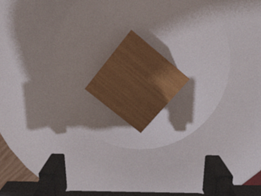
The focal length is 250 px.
The plate at pixel <199, 121> lies at roughly 0.222 m from the camera.
The real-world distance between the surface at <59, 101> and the cube at pixel <136, 81> is approximately 0.087 m.
In this image, the depth of the surface at <149, 73> is roughly 0.163 m.
The distance from the camera to the surface at <18, 153> exceeds that to the surface at <139, 93> by 0.046 m.
Seen from the camera, the cube at pixel <136, 81> lies at a depth of 0.165 m.
